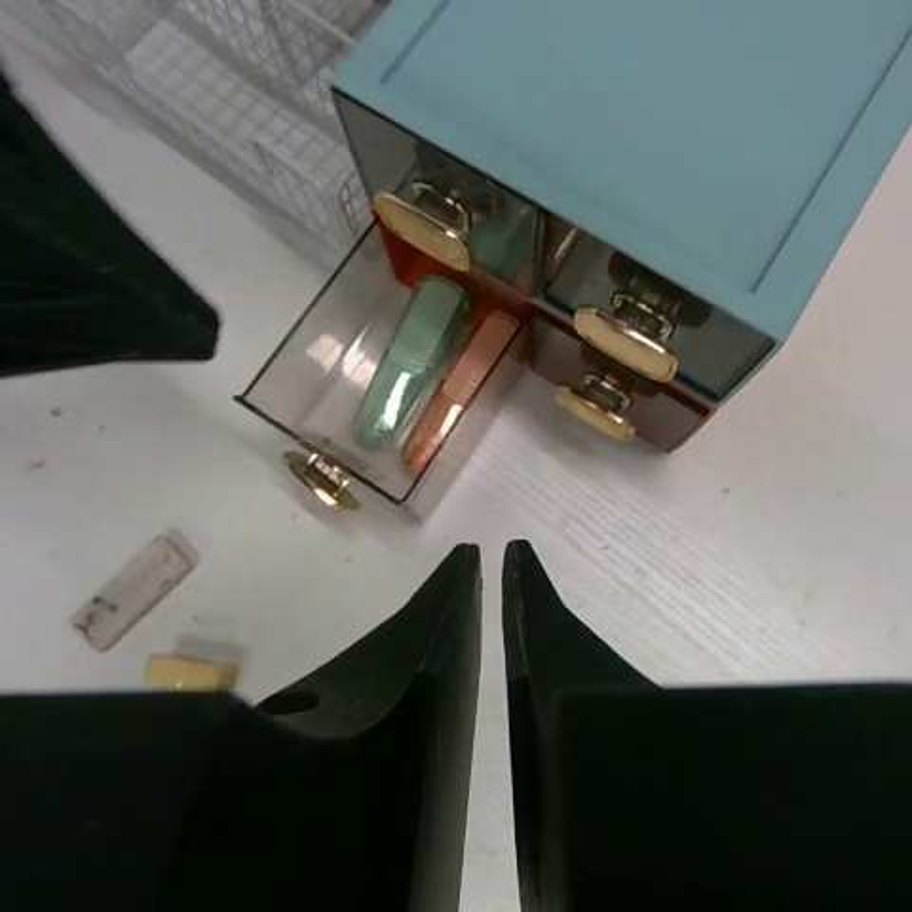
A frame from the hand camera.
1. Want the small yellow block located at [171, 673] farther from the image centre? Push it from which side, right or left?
Right.
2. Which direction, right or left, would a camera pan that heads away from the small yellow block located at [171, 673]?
Right.
